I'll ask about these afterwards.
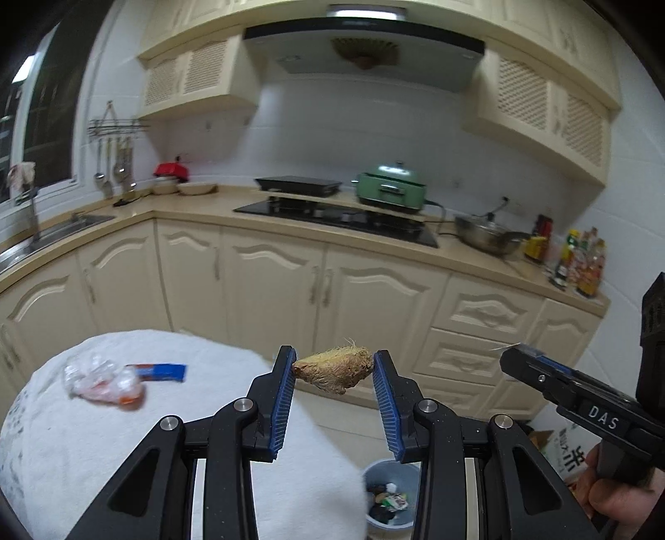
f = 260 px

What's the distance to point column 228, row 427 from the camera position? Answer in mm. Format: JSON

{"answer_mm": 64}

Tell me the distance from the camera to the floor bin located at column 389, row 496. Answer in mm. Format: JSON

{"answer_mm": 664}

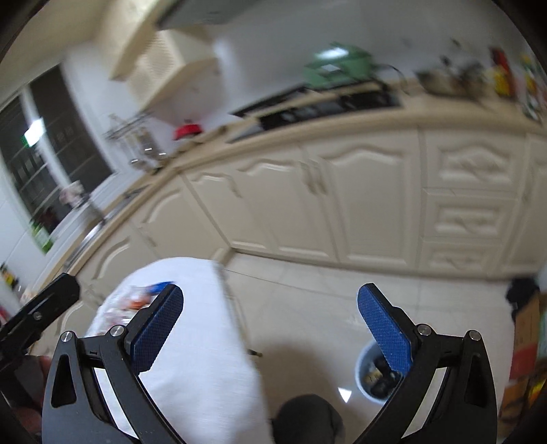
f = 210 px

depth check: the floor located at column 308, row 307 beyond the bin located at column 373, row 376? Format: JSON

{"answer": true}

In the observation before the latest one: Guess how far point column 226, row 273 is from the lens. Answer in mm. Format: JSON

{"answer_mm": 1024}

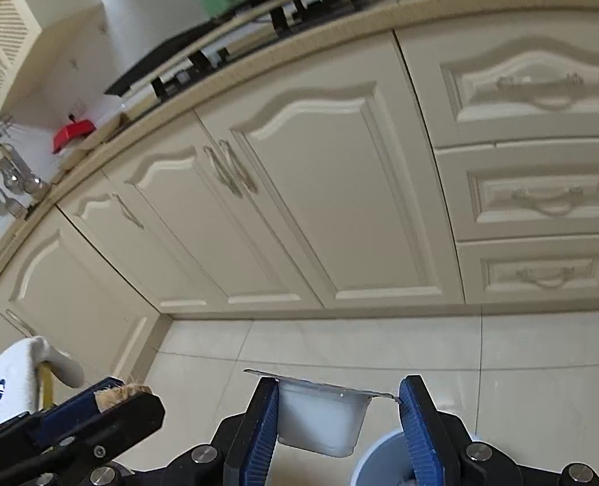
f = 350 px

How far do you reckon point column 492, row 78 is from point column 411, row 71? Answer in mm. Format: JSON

{"answer_mm": 118}

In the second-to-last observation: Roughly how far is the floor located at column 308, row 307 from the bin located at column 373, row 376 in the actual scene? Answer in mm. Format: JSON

{"answer_mm": 486}

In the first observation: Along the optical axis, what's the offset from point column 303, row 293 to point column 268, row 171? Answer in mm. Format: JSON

{"answer_mm": 315}

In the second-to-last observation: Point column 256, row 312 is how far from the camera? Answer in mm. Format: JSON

{"answer_mm": 1065}

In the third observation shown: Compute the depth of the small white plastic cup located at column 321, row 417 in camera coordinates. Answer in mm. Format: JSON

{"answer_mm": 102}

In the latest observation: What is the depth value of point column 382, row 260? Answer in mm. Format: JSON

{"answer_mm": 774}

